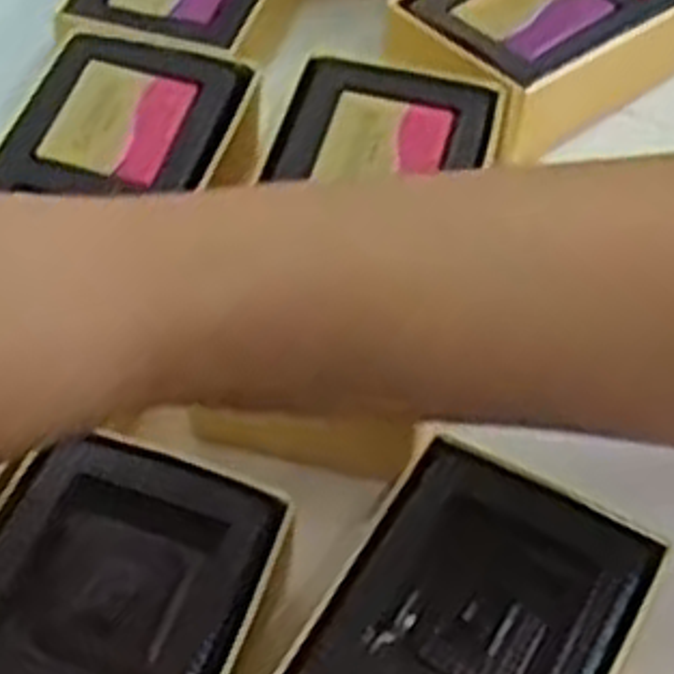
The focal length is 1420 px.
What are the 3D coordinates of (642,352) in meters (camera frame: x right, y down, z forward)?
(0.055, 0.003, 0.259)

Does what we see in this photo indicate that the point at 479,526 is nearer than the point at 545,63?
Yes

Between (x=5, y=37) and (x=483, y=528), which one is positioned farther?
(x=5, y=37)

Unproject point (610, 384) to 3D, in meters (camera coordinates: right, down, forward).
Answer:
(0.051, 0.009, 0.265)

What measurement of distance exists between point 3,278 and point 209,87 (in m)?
0.175

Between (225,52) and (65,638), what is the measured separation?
0.179 metres

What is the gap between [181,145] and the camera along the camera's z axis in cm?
37.0

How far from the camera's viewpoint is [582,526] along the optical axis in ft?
0.985

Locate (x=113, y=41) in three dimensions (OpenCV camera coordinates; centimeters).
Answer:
(-6.2, -8.2, 39.2)

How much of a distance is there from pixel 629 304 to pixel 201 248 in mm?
77

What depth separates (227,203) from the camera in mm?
240

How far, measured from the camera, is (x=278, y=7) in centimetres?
41.9

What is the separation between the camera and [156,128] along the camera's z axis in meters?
0.369

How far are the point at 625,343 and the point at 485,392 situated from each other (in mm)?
27

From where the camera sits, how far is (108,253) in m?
0.229

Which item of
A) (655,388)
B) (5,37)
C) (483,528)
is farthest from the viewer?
(5,37)

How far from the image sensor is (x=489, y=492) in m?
0.304

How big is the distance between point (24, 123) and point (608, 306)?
179 mm

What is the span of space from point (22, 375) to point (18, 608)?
3.25 inches

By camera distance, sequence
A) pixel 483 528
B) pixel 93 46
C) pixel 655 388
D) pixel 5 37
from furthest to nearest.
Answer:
pixel 5 37 > pixel 93 46 > pixel 483 528 > pixel 655 388

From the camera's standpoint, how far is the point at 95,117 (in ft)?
1.218

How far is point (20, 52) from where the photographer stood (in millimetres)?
432
